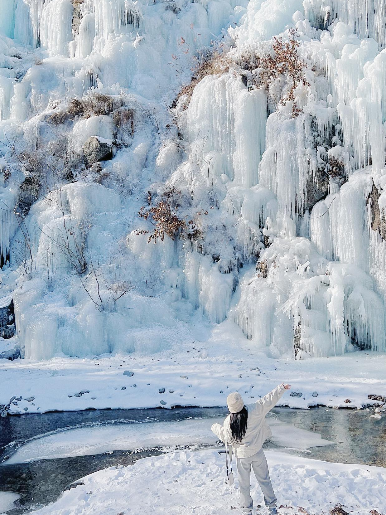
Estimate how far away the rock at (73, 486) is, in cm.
534.0
